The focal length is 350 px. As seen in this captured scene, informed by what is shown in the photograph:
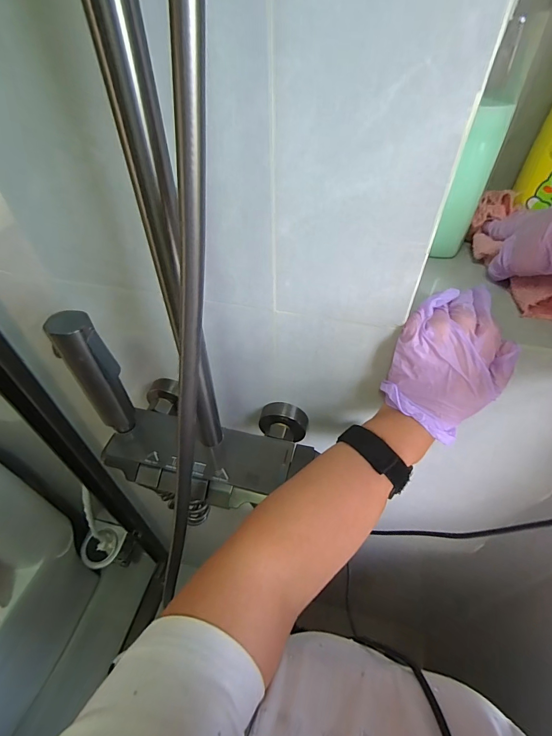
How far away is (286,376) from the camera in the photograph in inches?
15.41

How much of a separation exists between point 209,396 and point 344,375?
0.138 metres

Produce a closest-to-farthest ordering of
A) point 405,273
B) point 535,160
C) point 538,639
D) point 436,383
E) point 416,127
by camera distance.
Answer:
1. point 416,127
2. point 405,273
3. point 436,383
4. point 535,160
5. point 538,639

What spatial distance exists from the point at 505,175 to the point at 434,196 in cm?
25.2

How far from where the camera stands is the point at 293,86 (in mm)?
205

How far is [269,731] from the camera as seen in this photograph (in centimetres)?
20.2

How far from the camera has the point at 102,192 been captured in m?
0.284

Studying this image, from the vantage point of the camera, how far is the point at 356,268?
0.275m

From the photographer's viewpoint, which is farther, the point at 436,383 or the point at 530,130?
the point at 530,130

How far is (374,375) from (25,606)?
4.144 ft

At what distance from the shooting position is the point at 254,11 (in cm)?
18.5

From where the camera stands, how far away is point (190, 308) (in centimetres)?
21.1

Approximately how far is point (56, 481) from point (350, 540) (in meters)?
0.920

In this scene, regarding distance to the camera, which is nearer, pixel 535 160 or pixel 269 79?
pixel 269 79

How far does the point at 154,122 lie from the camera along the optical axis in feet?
0.594

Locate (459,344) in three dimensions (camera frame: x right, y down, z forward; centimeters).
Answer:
(14.8, -1.9, 28.4)

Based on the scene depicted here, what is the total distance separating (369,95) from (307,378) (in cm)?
25.0

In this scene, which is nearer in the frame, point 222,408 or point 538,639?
point 222,408

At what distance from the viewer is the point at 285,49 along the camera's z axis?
0.195m

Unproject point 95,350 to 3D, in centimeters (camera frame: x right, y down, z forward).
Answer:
(-16.0, -1.5, 31.3)

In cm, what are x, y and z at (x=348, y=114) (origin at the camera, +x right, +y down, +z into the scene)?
(4.2, -14.8, 20.7)

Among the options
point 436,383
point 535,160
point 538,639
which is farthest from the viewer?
point 538,639

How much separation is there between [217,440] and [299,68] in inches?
12.66
